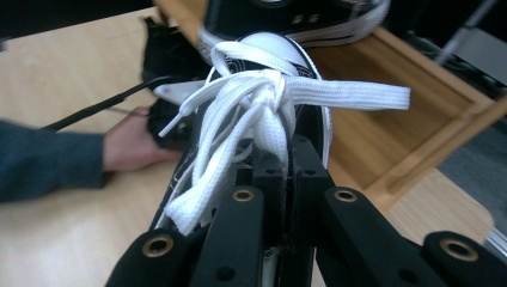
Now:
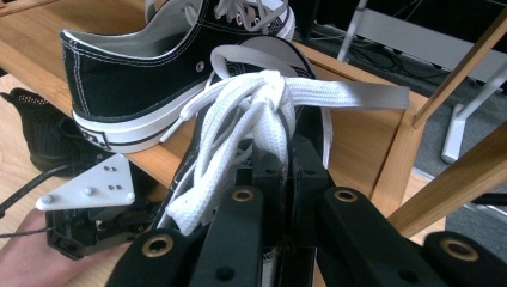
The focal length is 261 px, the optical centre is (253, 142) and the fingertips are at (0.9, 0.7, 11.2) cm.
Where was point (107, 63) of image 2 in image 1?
out of view
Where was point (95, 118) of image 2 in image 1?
[217, 34]
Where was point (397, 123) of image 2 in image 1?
[454, 114]
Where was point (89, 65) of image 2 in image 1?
out of view
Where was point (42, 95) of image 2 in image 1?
[173, 19]
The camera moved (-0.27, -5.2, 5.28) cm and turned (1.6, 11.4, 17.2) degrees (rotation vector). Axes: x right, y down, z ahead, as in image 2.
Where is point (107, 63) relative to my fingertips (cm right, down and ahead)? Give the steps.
In image 1: out of view, so can't triangulate
Estimated depth ~ 14.4 cm
Right of the camera = (x - centre x) * depth / focal length = (107 - 253) * 14.4 / 261 = -8.1 cm
Down from the camera = (y - centre y) * depth / focal length = (63 - 142) * 14.4 / 261 = -4.4 cm
From the fingertips = (right, down, depth) - fingertips = (-8.1, -4.4, 14.4) - (0.9, 0.7, 11.2) = (-9.0, -5.1, 3.2) cm
Is that point where the fingertips would close? no
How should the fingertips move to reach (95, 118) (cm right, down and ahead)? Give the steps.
In image 1: (217, 34)
Lens distortion: small
Corrected for the turn = (217, 34) rotated by (-1.6, -11.4, -17.2) degrees = (132, 60)
Disparity in y = 60 - 118 = -58 px
Pixels from centre = 60 - 142 = -82 px
Depth = (focal length * move down - pixels from centre * move ahead) / disparity = (261 * (-5.2) - (-82) * 5.28) / (-58) = (-1357.2 - (-432.96)) / (-58) = -924.24 / (-58) = 15.9 cm
Right of the camera = (x - centre x) * depth / focal length = (95 - 253) * 15.9 / 261 = -9.6 cm
Down from the camera = (y - centre y) * depth / focal length = (118 - 142) * 15.9 / 261 = -1.5 cm
From the fingertips = (right, down, depth) - fingertips = (-9.6, -1.5, 15.9) - (0.9, 0.7, 11.2) = (-10.5, -2.2, 4.7) cm
Is that point where the fingertips would close? no
